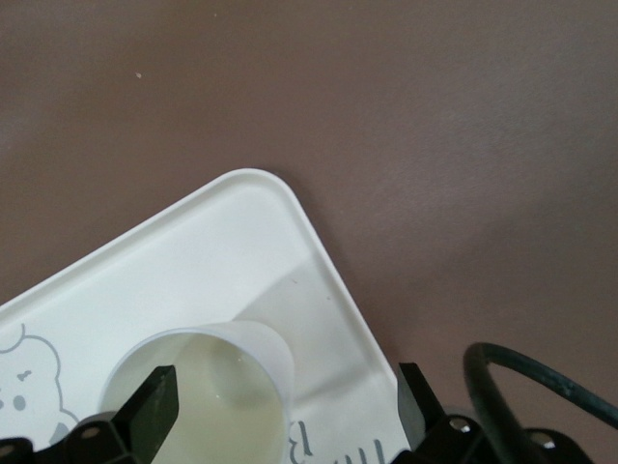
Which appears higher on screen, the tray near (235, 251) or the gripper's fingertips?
The tray near (235, 251) is higher in the image.
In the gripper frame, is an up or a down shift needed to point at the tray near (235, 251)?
The gripper should go up.
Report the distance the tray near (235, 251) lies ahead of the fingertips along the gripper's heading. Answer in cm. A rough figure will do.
7 cm ahead.
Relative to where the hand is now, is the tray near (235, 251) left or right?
Left, I think.
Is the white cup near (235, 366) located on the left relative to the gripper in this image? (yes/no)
yes
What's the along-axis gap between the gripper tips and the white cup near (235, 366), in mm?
About 53 mm, forward only.
